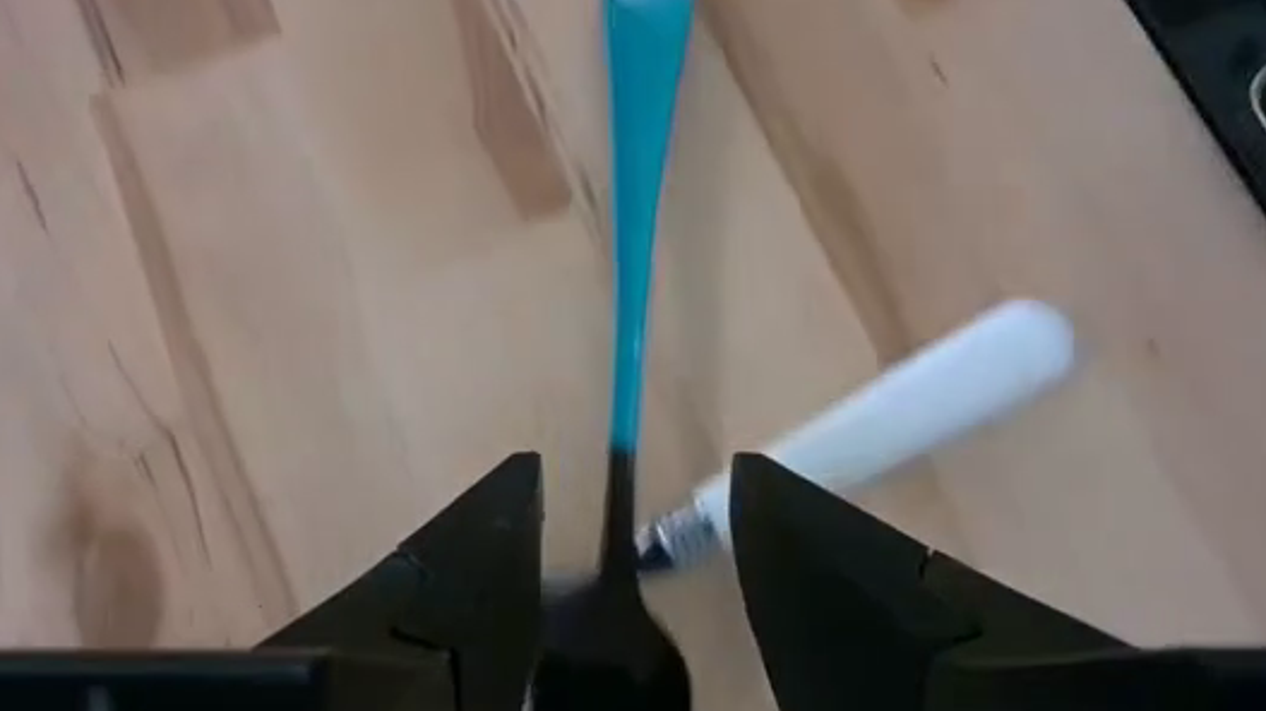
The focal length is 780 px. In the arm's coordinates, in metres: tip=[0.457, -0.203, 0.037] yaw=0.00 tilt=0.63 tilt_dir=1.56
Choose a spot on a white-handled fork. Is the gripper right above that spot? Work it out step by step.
White-handled fork: pixel (894, 416)
Spot straight below the gripper: (629, 510)
Offset right in the picture ≈ 0.050 m
Offset up in the picture ≈ 0.017 m
Picture right, in the arm's axes = (cos(yaw), sin(yaw)) = (cos(0.00), sin(0.00)) = (1.000, 0.000)
Picture up, in the arm's axes = (-sin(yaw), cos(yaw)) = (0.000, 1.000)
Move = offset right · picture right + offset up · picture up = 0.050 · (1.000, 0.000) + 0.017 · (0.000, 1.000) = (0.050, 0.017) m
Goal = tip + move = (0.457, -0.203) + (0.050, 0.017) = (0.507, -0.186) m
Length of the move = √(0.050² + 0.017²) = 0.053 m
Lined up (within 0.02 m)? 0.053 ≥ 0.02, so no
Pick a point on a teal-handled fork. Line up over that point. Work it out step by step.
Teal-handled fork: pixel (640, 181)
Spot straight below the gripper: (629, 510)
Offset right in the picture ≈ 0.004 m
Offset up in the picture ≈ 0.064 m
Picture right, in the arm's axes = (cos(yaw), sin(yaw)) = (cos(0.00), sin(0.00)) = (1.000, 0.000)
Picture up, in the arm's axes = (-sin(yaw), cos(yaw)) = (0.000, 1.000)
Move = offset right · picture right + offset up · picture up = 0.004 · (1.000, 0.000) + 0.064 · (0.000, 1.000) = (0.004, 0.064) m
Goal = tip + move = (0.457, -0.203) + (0.004, 0.064) = (0.461, -0.139) m
Length of the move = √(0.004² + 0.064²) = 0.064 m
Lined up to begin with (within 0.02 m)? 0.064 ≥ 0.02, so no
